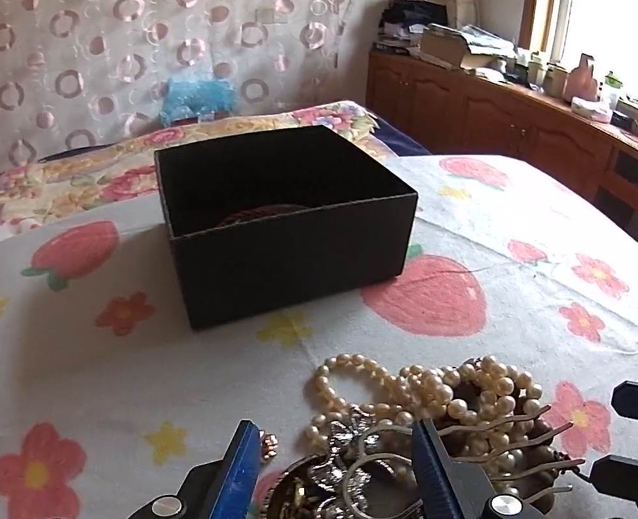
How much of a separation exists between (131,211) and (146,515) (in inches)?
11.03

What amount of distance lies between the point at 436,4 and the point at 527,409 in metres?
2.310

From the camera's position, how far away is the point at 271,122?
53.15 inches

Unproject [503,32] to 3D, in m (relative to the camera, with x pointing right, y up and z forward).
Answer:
(0.914, 1.232, 1.673)

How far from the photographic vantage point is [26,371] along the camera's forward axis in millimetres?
168

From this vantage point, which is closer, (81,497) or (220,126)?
(81,497)

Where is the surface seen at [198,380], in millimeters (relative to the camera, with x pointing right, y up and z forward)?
(-56, -54, 172)

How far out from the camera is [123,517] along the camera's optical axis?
0.378ft

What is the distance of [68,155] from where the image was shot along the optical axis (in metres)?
1.170

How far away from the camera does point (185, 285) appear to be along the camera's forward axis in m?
0.177

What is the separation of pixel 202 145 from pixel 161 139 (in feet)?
3.716

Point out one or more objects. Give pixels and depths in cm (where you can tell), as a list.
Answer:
- bed (46, 356): 17.7 cm
- flower hair comb (336, 517): 11.1 cm
- black box (286, 220): 17.9 cm
- pearl strands (434, 389)

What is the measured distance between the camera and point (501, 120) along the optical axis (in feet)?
4.647

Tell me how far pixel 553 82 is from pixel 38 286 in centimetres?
188.9

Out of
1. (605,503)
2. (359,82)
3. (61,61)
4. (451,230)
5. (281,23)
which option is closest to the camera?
(605,503)

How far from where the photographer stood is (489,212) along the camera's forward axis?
1.043 ft

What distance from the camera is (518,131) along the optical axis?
53.14 inches

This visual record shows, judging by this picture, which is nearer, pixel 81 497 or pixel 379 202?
pixel 81 497
